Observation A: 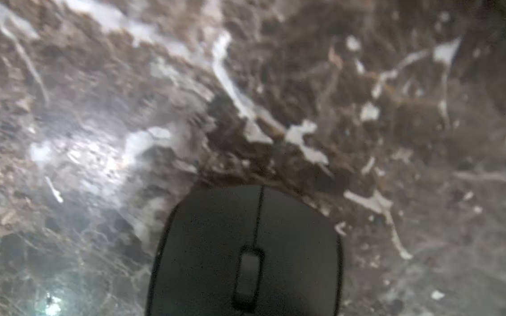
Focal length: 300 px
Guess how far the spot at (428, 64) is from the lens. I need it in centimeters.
9.5 centimetres
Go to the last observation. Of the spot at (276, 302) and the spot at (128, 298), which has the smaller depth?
the spot at (276, 302)
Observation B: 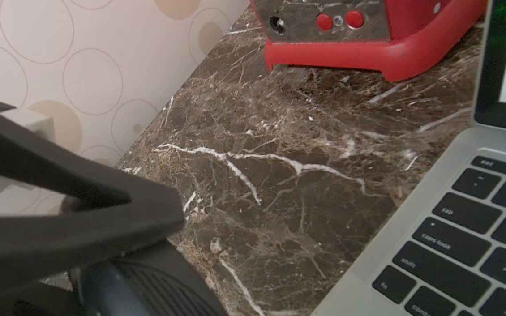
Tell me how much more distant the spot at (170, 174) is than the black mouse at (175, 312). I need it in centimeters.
31.7 centimetres
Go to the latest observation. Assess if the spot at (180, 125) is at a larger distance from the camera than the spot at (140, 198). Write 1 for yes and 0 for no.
1
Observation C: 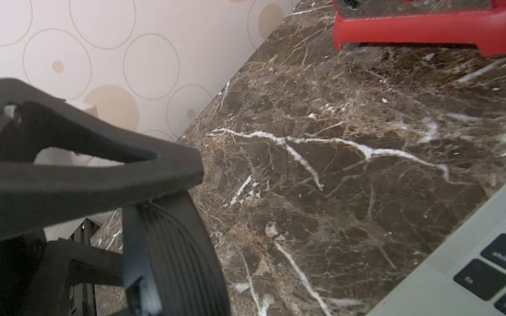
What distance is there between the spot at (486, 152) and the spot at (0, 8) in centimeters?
57.6 centimetres
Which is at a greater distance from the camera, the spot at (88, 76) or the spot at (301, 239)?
the spot at (88, 76)
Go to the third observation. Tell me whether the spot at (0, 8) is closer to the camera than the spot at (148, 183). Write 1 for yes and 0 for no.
0
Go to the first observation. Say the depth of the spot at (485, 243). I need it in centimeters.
10.9 centimetres
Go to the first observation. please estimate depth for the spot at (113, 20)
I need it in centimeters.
8.5 centimetres
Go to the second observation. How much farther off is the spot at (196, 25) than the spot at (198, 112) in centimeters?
15.5 centimetres
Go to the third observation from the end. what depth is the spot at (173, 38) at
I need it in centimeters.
8.7 centimetres
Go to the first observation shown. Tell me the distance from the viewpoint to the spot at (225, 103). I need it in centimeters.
9.3 centimetres
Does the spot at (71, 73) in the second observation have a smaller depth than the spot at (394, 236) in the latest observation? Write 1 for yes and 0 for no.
0
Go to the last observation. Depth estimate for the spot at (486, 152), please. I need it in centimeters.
23.7 centimetres
